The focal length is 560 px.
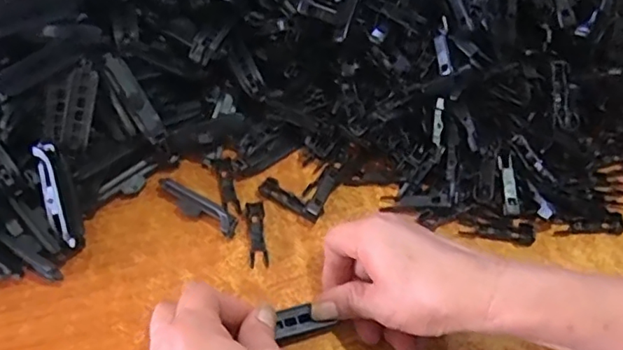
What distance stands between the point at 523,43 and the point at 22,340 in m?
0.435

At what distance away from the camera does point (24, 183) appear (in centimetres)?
40.9

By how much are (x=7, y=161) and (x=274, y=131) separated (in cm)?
20.0

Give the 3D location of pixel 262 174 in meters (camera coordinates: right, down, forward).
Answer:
(-0.041, 0.000, 0.458)

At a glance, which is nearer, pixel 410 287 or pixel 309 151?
pixel 410 287

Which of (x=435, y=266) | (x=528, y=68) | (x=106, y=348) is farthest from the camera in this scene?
(x=528, y=68)

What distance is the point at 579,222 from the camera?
1.404 feet

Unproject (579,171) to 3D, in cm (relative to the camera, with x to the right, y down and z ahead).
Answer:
(21.6, -0.3, 44.7)

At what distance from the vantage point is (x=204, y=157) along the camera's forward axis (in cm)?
46.0

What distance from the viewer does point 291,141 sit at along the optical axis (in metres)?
0.470

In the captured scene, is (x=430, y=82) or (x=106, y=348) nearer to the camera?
(x=106, y=348)

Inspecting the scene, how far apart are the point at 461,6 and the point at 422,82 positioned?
0.067m

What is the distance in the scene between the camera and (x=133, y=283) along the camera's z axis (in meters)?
0.398

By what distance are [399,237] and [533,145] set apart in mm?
176

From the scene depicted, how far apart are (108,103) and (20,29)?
7.9 centimetres

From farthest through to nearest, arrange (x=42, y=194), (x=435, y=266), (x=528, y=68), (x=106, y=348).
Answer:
(x=528, y=68), (x=42, y=194), (x=106, y=348), (x=435, y=266)

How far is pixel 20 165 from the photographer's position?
40.9 centimetres

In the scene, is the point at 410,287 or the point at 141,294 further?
the point at 141,294

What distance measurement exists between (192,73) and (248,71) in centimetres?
4.7

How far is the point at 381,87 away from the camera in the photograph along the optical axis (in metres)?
0.465

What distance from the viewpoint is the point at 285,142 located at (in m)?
0.471

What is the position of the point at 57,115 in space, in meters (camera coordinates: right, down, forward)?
(-0.190, -0.044, 0.415)

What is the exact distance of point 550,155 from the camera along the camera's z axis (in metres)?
0.433
